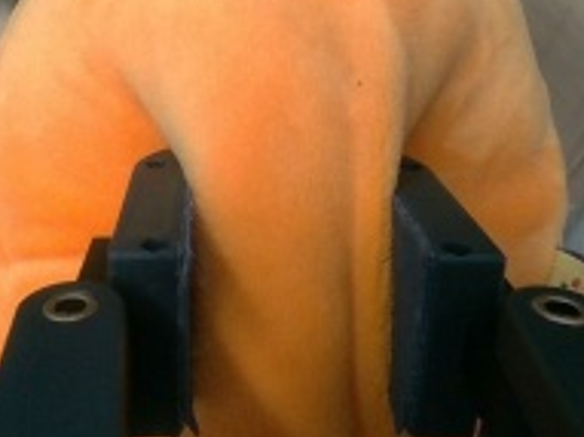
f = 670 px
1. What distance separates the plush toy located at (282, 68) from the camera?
0.089 metres or so.
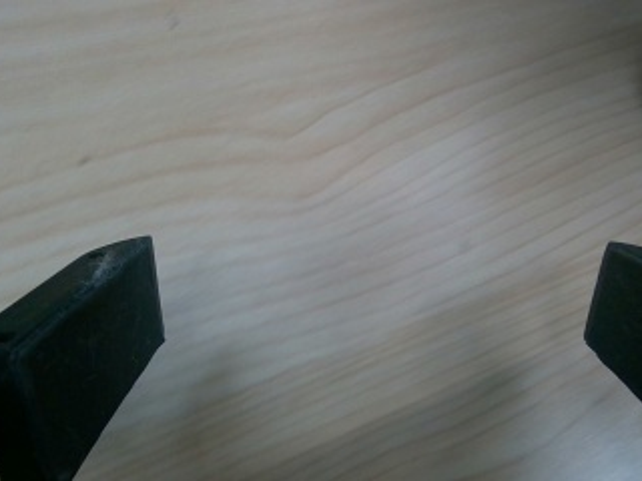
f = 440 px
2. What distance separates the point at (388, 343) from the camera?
0.116 metres or so.
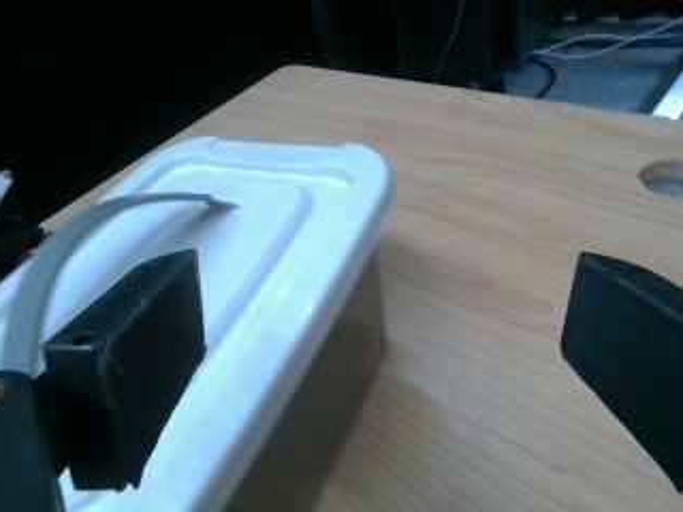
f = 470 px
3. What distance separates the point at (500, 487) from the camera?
0.237 metres or so.
